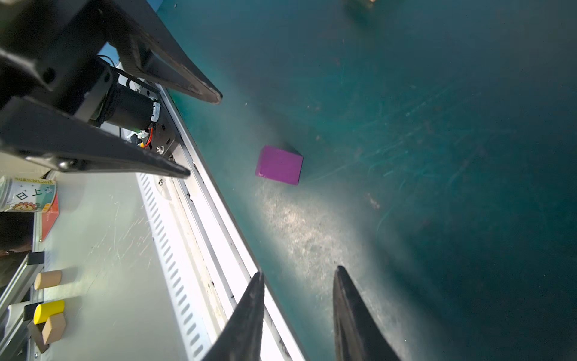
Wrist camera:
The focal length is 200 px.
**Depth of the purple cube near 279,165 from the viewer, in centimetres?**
about 20.3 centimetres

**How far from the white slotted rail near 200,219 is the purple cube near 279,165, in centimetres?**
about 14.5 centimetres

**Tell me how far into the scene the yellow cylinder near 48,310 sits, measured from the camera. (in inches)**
about 14.9 inches

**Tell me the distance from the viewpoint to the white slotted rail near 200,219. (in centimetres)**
about 27.1 centimetres

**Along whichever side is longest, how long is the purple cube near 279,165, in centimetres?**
about 4.4 centimetres

